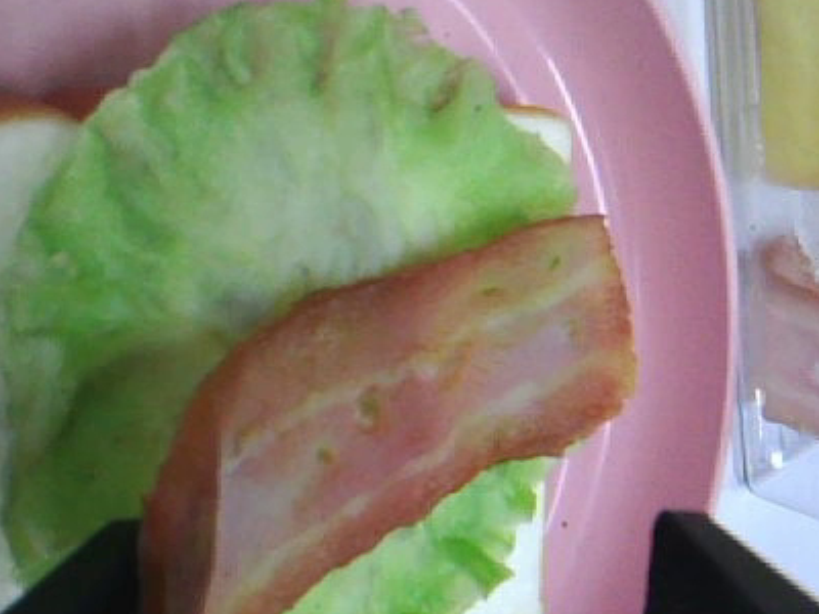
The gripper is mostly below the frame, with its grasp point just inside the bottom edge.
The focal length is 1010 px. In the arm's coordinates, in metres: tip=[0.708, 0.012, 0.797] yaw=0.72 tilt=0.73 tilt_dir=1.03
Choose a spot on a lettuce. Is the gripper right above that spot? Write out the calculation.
Lettuce: pixel (265, 183)
Where the gripper would land: (249, 513)
Gap right in the picture ≈ 0.010 m
Gap up in the picture ≈ 0.047 m
Picture right, in the arm's axes = (cos(yaw), sin(yaw)) = (cos(0.72), sin(0.72)) = (0.752, 0.659)
Picture up, in the arm's axes = (-sin(yaw), cos(yaw)) = (-0.659, 0.752)
Move = gap right * picture right + gap up * picture up = 0.010 * (0.752, 0.659) + 0.047 * (-0.659, 0.752) = (-0.023, 0.042) m
Target = tip + move = (0.708, 0.012) + (-0.023, 0.042) = (0.685, 0.054) m
Distance to move = sqrt((-0.023)^2 + 0.042^2) = 0.048 m
Lined up (within 0.02 m)? 0.048 >= 0.02, so no
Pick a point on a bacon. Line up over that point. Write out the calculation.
Bacon: pixel (388, 416)
Where the gripper would land: (249, 513)
Gap right in the picture ≈ 0.027 m
Gap up in the picture ≈ 0.010 m
Picture right, in the arm's axes = (cos(yaw), sin(yaw)) = (cos(0.72), sin(0.72)) = (0.752, 0.659)
Picture up, in the arm's axes = (-sin(yaw), cos(yaw)) = (-0.659, 0.752)
Move = gap right * picture right + gap up * picture up = 0.027 * (0.752, 0.659) + 0.010 * (-0.659, 0.752) = (0.014, 0.025) m
Target = tip + move = (0.708, 0.012) + (0.014, 0.025) = (0.722, 0.037) m
Distance to move = sqrt(0.014^2 + 0.025^2) = 0.029 m
Lined up to begin with (within 0.02 m)? 0.029 >= 0.02, so no
